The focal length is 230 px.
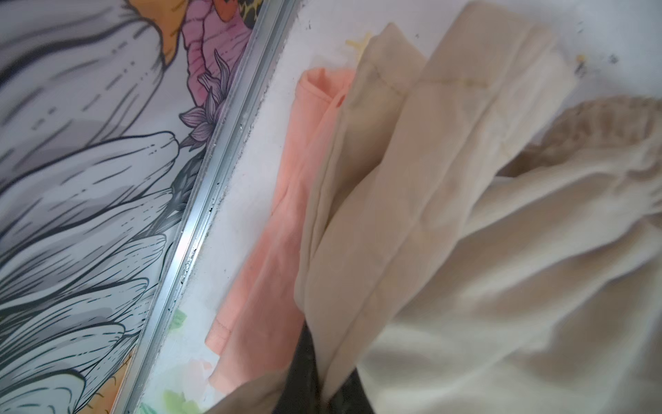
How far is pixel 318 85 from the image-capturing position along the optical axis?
14.1 centimetres

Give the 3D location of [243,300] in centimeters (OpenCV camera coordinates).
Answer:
(-5.7, 6.7, 16.6)

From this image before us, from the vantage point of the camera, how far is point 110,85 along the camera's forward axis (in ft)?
0.36

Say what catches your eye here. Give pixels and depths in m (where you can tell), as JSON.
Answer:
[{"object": "salmon T-shirt", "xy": [287, 214], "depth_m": 0.156}, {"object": "metal wall rail", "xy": [200, 221]}]

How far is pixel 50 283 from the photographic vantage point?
0.13m

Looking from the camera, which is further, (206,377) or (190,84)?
(206,377)

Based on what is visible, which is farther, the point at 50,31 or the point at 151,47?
the point at 151,47

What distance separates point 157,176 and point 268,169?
8.0 centimetres

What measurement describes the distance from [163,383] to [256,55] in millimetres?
273

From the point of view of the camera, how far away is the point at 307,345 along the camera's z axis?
76mm

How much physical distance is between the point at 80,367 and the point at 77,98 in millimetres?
200

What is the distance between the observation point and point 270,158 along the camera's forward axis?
16.7 centimetres

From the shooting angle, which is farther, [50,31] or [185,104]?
[185,104]

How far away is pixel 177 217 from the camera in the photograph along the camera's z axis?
0.712ft

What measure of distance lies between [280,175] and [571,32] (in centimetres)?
20.2

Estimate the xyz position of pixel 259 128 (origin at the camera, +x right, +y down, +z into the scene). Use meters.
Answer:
(-0.045, -0.047, 0.165)

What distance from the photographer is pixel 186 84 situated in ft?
0.51

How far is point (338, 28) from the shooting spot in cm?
15.3
